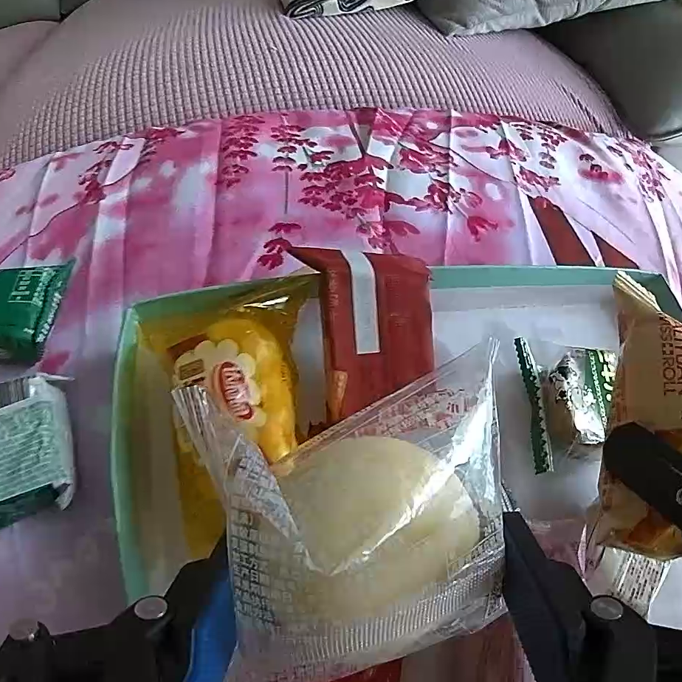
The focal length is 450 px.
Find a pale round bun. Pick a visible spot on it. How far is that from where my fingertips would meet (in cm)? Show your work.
Where the fingertips would meet: at (372, 522), depth: about 13.1 cm
Pale round bun: at (385, 517), depth: about 9.3 cm
Ahead = object depth - fingertip depth = 9.3 - 13.1 = -3.8 cm
Right of the fingertips: about 0.3 cm
Down from the fingertips: about -1.1 cm
Distance = sqrt(ahead^2 + right^2 + down^2) = sqrt((-3.8)^2 + 0.3^2 + (-1.1)^2) = 4.0 cm
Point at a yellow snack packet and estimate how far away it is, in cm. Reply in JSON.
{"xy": [669, 381], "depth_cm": 12.8}
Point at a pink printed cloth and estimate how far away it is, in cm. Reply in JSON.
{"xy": [156, 211], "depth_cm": 21.7}
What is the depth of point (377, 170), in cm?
25.9
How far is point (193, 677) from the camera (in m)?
0.063
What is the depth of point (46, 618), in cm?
13.3
